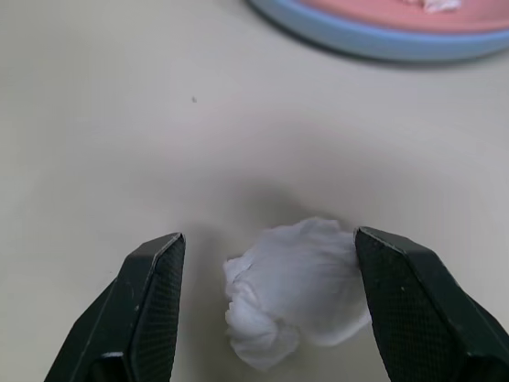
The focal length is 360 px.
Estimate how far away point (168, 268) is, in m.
0.081
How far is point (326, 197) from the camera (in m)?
0.130
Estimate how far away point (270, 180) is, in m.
0.137
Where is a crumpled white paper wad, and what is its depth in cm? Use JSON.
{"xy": [301, 287], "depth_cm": 9.8}
